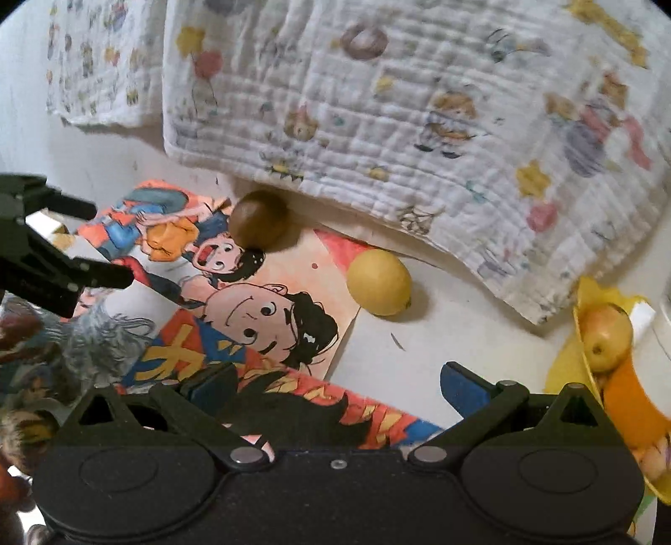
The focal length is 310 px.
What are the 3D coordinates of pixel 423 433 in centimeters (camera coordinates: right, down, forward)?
(6.3, 10.8, 21.0)

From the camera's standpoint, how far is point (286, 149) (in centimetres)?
25.9

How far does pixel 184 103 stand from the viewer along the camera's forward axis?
216mm

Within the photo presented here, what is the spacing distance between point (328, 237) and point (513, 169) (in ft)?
0.666

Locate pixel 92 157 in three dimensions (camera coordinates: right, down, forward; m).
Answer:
(-0.481, -0.255, 0.428)

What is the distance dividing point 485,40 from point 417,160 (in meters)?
0.115

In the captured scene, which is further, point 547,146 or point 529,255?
point 529,255

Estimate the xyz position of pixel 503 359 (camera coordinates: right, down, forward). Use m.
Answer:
(0.158, 0.069, 0.269)

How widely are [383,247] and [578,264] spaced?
0.190 m

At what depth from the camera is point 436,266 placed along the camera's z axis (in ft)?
1.005

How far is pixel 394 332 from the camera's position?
28.0 centimetres

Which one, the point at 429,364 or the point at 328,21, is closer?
the point at 328,21

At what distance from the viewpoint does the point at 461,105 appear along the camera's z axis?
188 mm

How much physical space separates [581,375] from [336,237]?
0.267 metres

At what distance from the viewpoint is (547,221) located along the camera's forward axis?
20.2 centimetres

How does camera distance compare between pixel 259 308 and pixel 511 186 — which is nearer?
pixel 511 186

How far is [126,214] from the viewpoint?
33.2 centimetres

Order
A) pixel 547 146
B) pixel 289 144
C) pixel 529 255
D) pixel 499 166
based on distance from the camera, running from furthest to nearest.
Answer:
pixel 289 144
pixel 529 255
pixel 499 166
pixel 547 146

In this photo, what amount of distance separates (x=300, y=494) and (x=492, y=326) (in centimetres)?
30.4

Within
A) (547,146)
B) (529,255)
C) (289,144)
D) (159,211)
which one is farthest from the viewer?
(159,211)

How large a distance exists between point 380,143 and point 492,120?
92mm

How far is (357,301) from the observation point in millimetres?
287

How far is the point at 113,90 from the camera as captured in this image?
0.982 feet
